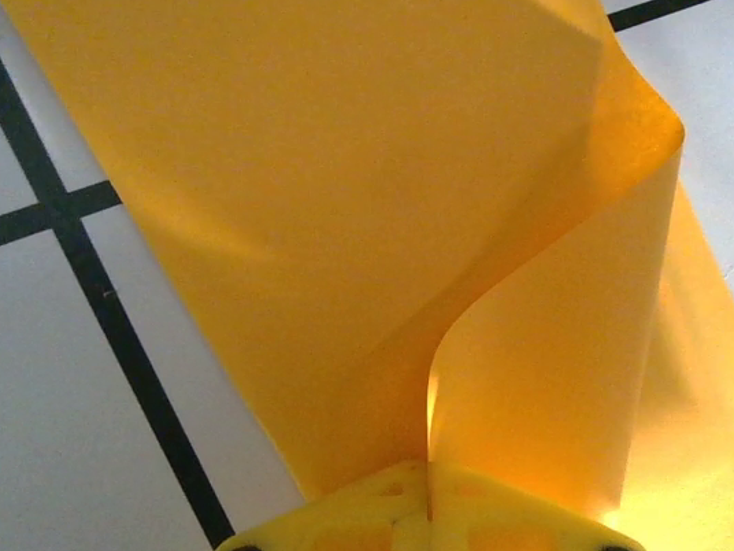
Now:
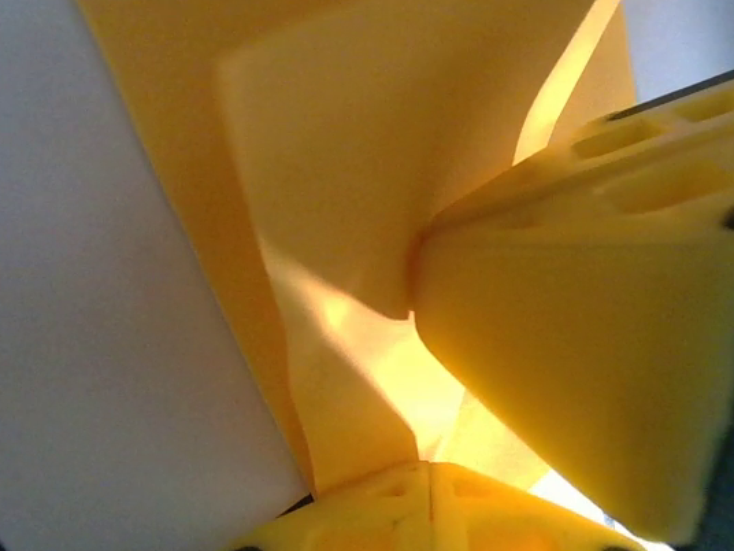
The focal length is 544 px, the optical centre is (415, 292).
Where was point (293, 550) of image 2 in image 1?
on the gripper
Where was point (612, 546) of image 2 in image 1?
on the gripper
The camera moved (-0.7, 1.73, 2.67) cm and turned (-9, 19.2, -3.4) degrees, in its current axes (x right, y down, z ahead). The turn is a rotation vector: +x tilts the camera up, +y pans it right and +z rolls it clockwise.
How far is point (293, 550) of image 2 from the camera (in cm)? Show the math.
Same point in image 1: it moves with the camera, so can't triangulate
Estimated depth ≈ 6.4 cm
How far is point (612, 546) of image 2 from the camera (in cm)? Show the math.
Same point in image 1: it moves with the camera, so can't triangulate
Estimated depth ≈ 6.5 cm
